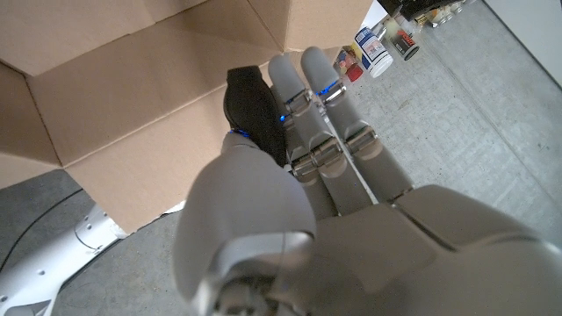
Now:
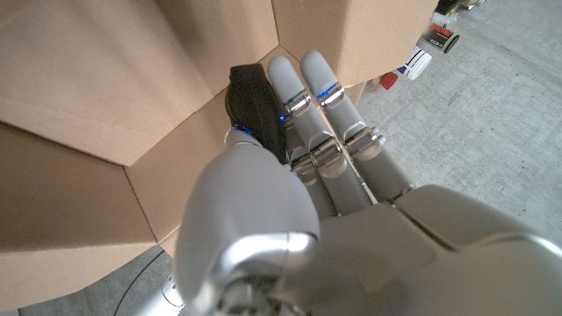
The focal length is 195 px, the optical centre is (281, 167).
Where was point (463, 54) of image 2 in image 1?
[419, 67]
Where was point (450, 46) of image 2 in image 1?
[410, 54]
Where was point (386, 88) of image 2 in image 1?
[351, 80]
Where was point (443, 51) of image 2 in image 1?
[404, 58]
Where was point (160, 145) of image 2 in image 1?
[79, 61]
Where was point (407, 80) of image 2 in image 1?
[370, 77]
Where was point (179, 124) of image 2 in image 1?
[107, 42]
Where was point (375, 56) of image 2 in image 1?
[323, 23]
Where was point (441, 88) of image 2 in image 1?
[396, 92]
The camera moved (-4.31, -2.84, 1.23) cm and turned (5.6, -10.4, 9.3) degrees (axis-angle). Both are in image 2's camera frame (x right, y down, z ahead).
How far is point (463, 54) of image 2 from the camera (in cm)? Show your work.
Match in image 1: (419, 67)
Lens distortion: small, but non-square pixels can throw off triangulation
Depth ~ 113.8 cm
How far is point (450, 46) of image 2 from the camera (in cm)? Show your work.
Match in image 1: (410, 54)
Lens distortion: small, but non-square pixels can throw off triangulation
Depth ~ 93.5 cm
